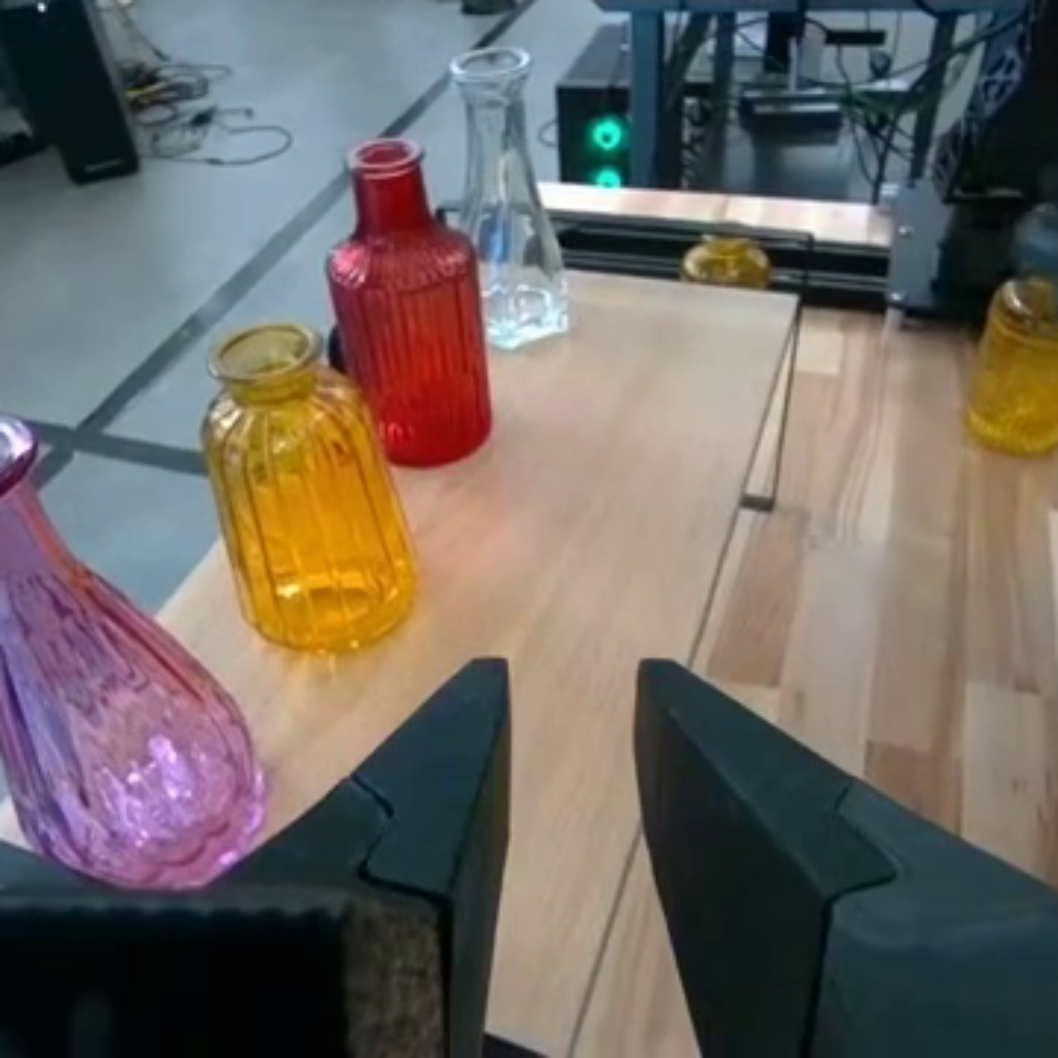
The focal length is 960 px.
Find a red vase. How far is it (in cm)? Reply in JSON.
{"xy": [404, 268], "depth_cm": 35.9}
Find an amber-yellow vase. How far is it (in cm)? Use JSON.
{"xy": [318, 545], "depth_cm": 31.3}
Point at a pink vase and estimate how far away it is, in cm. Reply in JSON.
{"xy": [121, 736], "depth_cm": 24.3}
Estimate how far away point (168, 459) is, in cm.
215.1
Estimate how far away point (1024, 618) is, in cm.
50.9
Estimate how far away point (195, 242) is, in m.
2.999
